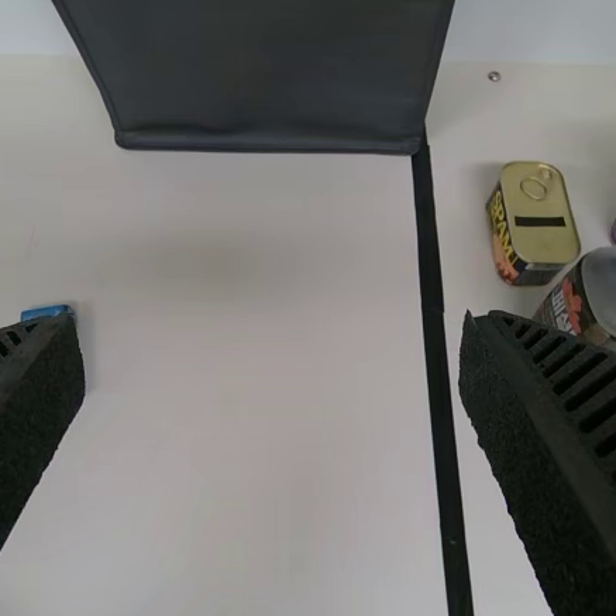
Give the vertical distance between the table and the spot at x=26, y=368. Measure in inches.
14
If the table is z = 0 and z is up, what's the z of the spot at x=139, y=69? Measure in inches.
4
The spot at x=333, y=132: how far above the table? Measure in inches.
1
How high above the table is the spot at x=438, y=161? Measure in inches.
0
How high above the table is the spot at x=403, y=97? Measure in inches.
3
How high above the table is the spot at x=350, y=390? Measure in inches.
0
